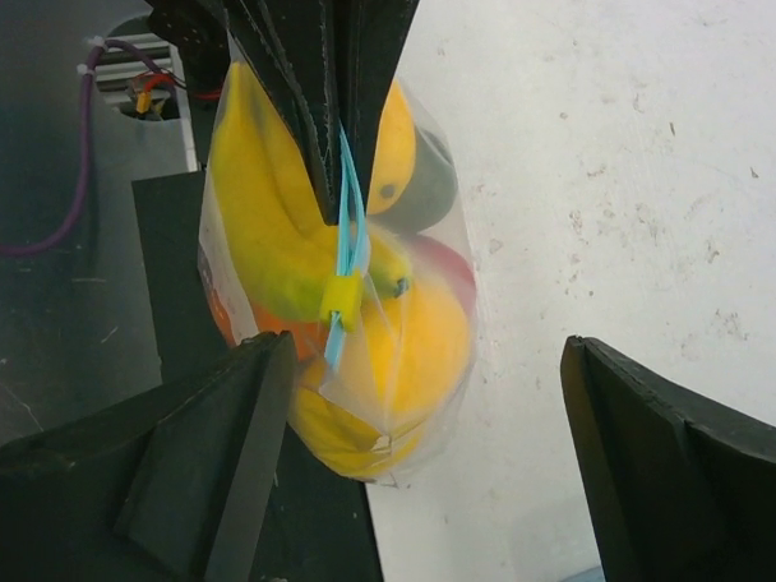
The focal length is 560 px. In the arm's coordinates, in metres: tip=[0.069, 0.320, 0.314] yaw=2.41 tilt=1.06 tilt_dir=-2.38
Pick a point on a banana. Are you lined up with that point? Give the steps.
Banana: pixel (281, 259)
Spot straight below the gripper: (402, 354)
Gap right in the picture ≈ -0.048 m
Gap up in the picture ≈ 0.034 m
Picture right, in the arm's axes = (cos(yaw), sin(yaw)) = (cos(2.41), sin(2.41)) = (-0.744, 0.668)
Picture up, in the arm's axes = (-sin(yaw), cos(yaw)) = (-0.668, -0.744)
Move = gap right × picture right + gap up × picture up = -0.048 × (-0.744, 0.668) + 0.034 × (-0.668, -0.744) = (0.013, -0.057) m
Goal = tip + move = (0.069, 0.320) + (0.013, -0.057) = (0.082, 0.263) m
Length of the move = √(0.013² + (-0.057)²) = 0.058 m
Lined up (within 0.02 m)? 0.058 ≥ 0.02, so no
